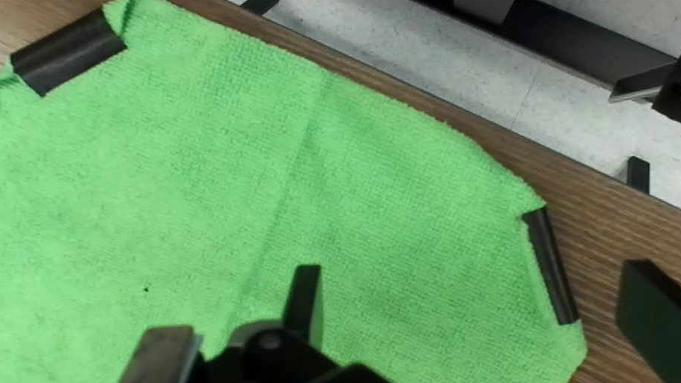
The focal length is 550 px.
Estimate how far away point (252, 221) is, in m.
0.247
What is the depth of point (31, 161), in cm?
25.7
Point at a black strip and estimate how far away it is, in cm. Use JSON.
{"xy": [66, 52], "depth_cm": 24.4}
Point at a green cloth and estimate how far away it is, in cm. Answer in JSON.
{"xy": [209, 167], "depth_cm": 24.7}
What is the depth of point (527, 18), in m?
0.861
